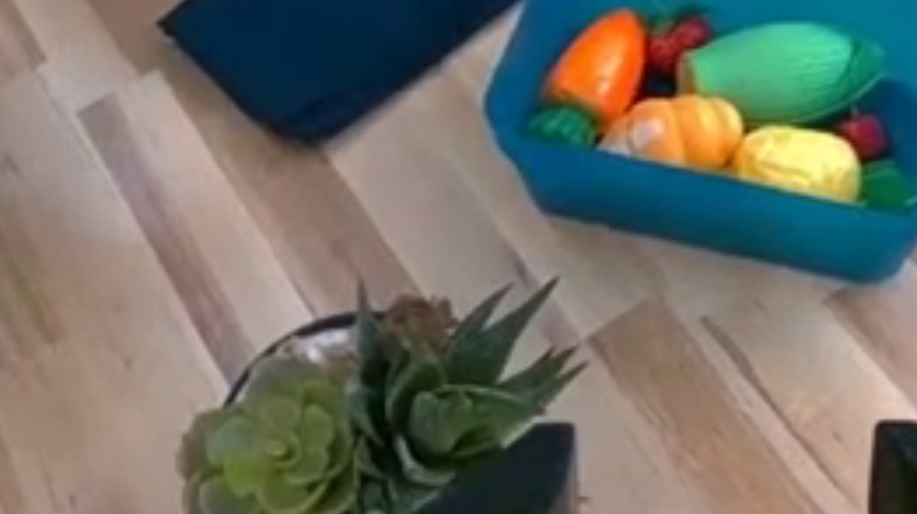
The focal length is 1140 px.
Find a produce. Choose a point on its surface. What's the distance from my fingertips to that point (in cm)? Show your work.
Where the fingertips would meet: at (743, 469), depth: about 10.9 cm
Produce: at (740, 99), depth: about 48.4 cm
Ahead = object depth - fingertip depth = 48.4 - 10.9 = 37.5 cm
Right of the fingertips: about 3.5 cm
Down from the fingertips: about -9.3 cm
Total distance = sqrt(ahead^2 + right^2 + down^2) = sqrt(37.5^2 + 3.5^2 + (-9.3)^2) = 38.8 cm
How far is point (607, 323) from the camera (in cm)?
48.1
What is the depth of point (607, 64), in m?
0.504
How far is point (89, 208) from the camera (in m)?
0.523
